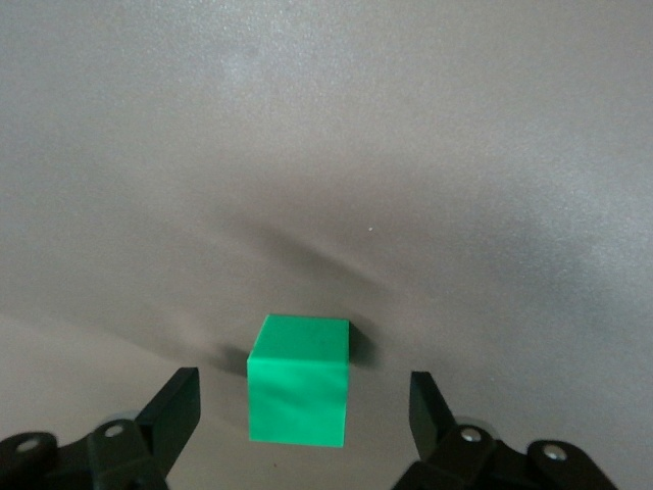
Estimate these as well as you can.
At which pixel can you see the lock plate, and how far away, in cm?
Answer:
I can't see the lock plate here.
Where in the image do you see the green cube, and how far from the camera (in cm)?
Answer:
(299, 392), 13.2 cm
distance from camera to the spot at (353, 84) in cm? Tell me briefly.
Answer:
About 13.1 cm.
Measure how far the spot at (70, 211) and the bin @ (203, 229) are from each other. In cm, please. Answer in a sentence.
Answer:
I can't see the bin here.
